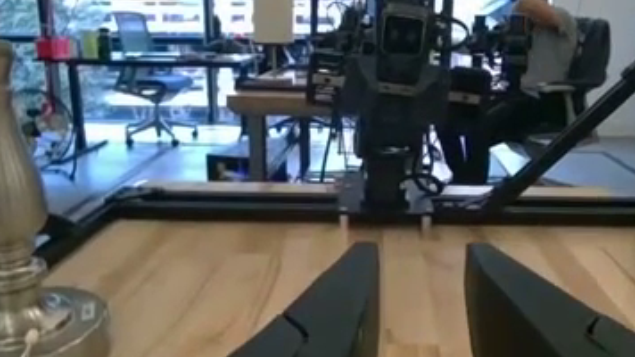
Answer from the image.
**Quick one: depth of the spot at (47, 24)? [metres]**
4.472

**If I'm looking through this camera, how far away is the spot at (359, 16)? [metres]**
0.655

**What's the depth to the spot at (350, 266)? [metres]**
0.093

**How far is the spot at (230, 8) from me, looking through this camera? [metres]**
3.703

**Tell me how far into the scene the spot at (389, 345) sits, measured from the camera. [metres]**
0.479

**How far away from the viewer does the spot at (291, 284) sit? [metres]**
0.600

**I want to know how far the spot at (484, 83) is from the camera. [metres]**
0.593

